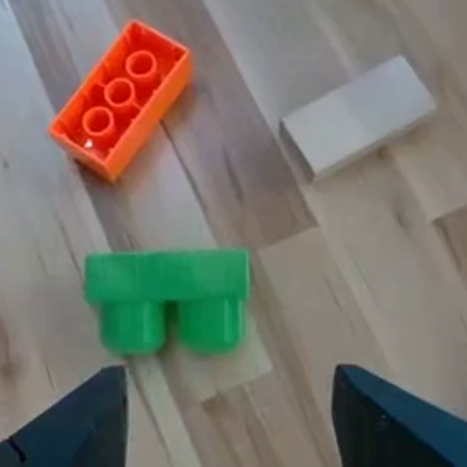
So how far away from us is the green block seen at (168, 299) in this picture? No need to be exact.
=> About 9 in
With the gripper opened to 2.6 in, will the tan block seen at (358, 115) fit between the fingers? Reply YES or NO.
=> YES
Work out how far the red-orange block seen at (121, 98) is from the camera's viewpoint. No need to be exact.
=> About 10 in
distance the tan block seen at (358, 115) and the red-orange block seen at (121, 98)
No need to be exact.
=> About 4 in
